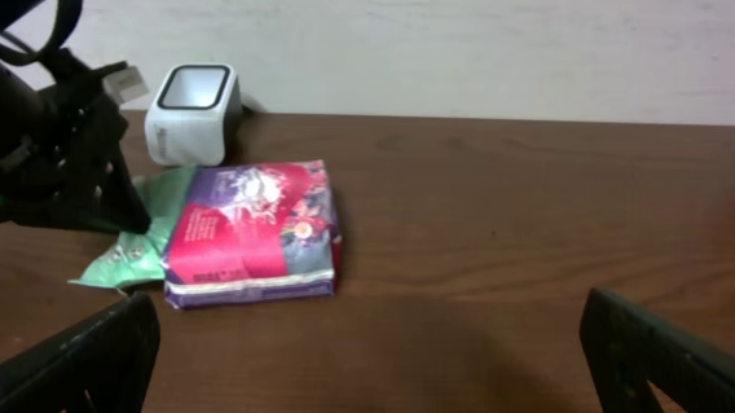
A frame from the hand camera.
(1) Relative to the gripper, how far over to the left or right is the mint-green packet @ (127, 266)?
Solution: left 6.8 inches
(2) Along the approach direction, how far must the gripper still advance to reach the mint-green packet?
Solution: 6.9 inches
